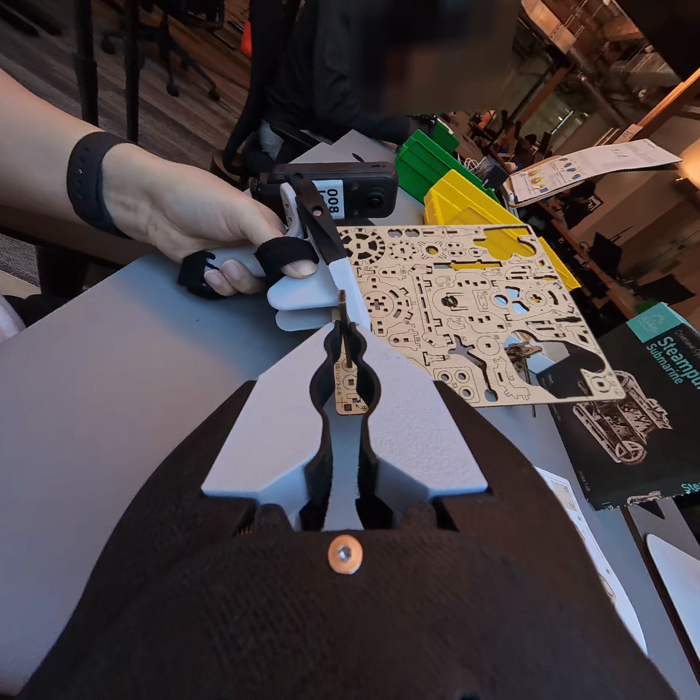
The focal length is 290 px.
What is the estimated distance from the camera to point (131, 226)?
0.697 feet

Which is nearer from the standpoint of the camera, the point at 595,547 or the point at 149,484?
the point at 149,484

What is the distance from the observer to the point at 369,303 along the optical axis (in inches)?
8.22

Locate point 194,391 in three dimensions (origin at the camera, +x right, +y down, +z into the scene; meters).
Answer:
(-0.100, 0.027, 0.188)

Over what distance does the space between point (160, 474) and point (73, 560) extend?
0.359ft

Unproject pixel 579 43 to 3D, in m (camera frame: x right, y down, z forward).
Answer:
(3.743, -4.991, 4.790)

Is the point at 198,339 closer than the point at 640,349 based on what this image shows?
Yes

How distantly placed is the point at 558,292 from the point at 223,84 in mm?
3374

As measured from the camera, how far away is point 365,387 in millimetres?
103

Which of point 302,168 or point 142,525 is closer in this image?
point 142,525

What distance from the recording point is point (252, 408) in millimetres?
85

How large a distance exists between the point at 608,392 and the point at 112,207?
13.66 inches

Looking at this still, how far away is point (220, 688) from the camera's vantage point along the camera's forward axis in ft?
0.12

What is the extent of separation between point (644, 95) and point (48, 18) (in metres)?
7.18

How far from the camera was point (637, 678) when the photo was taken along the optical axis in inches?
1.61

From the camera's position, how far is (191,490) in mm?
64

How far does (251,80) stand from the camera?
36.17 inches
